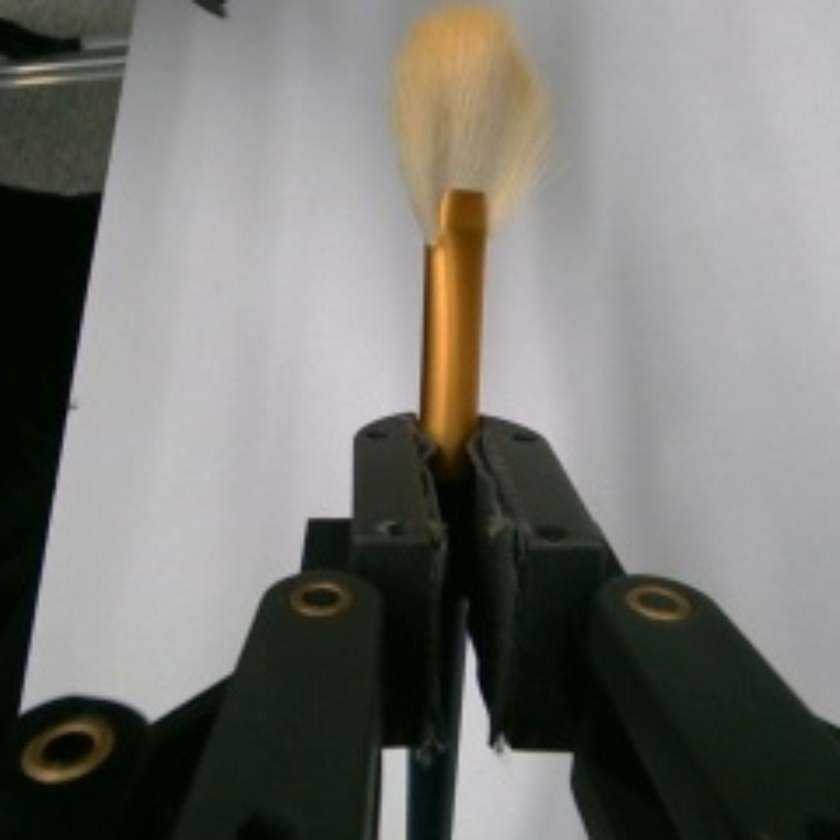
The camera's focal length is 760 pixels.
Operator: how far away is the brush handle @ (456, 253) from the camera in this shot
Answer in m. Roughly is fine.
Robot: Roughly 0.09 metres.
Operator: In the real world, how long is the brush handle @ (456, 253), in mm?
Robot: Roughly 37 millimetres.
